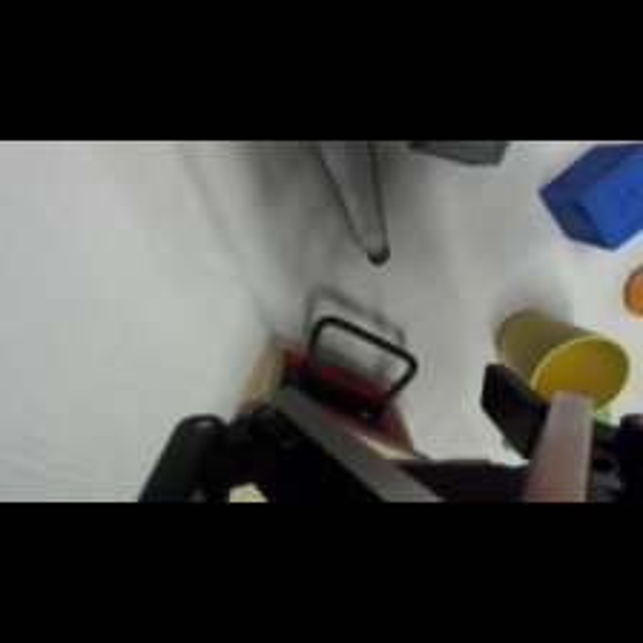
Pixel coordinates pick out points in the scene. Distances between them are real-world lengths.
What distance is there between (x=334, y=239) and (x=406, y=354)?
125mm

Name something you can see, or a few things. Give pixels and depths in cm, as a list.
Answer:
- blue block [609, 193]: 27.2 cm
- black loop handle [360, 357]: 36.9 cm
- yellow cup [564, 360]: 36.1 cm

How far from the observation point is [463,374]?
1.254 feet

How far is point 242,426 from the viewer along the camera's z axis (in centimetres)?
10.7

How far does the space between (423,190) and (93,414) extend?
0.417 metres

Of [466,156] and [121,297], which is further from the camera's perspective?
[121,297]

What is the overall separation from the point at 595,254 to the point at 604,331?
0.088 meters

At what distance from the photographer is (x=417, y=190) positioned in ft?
1.018

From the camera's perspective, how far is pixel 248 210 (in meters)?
0.312

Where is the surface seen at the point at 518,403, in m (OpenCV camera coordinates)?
(0.070, 0.028, 0.125)

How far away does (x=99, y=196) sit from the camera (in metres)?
0.303

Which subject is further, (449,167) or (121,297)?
(121,297)

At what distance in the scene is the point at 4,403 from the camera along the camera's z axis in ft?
1.240

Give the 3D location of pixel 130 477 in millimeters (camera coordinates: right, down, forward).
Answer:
(-234, 186, 423)

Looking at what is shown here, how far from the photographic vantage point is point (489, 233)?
1.071ft

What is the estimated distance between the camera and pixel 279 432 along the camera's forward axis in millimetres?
98

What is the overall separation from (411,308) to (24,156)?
36.6 centimetres
